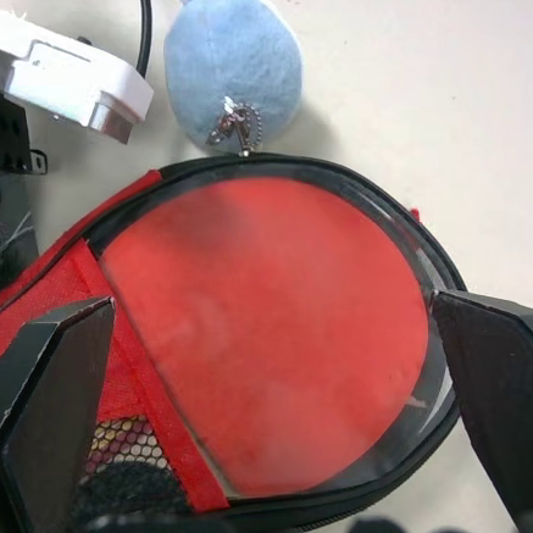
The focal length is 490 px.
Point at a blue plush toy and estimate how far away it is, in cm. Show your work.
Pixel: (233, 61)
Edge pixels: (165, 61), (303, 61)
Size in the image = 303 - 165 = 138 px
Physical size ~ 7.2 cm
Depth = focal length * physical size / size in the image = 490 * 7.2 / 138 = 25.6 cm
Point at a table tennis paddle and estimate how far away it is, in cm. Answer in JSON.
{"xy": [267, 322], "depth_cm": 21.6}
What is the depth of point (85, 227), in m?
0.22
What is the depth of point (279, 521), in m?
0.17
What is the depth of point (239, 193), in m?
0.25
